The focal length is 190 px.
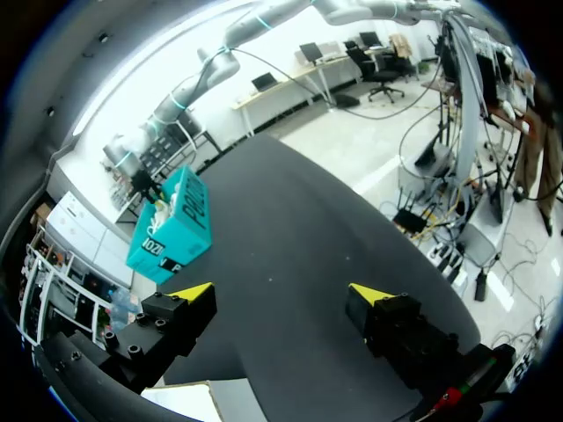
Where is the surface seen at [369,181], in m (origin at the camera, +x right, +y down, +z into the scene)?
(0.725, -0.286, 1.412)

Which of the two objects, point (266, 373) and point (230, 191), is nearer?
point (266, 373)

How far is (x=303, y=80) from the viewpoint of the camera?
9.178ft

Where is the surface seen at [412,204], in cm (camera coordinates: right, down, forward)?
(79.6, -7.0, 93.6)

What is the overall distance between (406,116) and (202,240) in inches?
101.21

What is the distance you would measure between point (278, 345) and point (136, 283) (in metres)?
3.049

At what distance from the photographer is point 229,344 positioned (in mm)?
310

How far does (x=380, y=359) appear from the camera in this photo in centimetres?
18.9

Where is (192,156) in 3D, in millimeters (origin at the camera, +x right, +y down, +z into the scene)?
(-1591, -1044, 2904)

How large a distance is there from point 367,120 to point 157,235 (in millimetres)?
2524

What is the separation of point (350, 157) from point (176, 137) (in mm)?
2410

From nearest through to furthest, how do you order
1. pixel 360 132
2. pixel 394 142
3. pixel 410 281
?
pixel 410 281
pixel 394 142
pixel 360 132

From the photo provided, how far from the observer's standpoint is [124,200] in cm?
249.4

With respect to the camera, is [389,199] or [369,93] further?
[369,93]

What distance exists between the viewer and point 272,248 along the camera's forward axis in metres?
0.425

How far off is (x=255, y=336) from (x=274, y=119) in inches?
136.32

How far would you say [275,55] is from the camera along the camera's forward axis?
7.567 ft

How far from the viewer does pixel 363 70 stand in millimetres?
2025

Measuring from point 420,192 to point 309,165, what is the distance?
0.779 meters

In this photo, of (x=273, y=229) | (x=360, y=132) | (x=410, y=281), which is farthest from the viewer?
(x=360, y=132)

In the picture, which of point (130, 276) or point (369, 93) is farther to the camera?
point (369, 93)

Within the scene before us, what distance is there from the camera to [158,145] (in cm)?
222.9

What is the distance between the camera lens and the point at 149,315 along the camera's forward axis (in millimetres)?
61
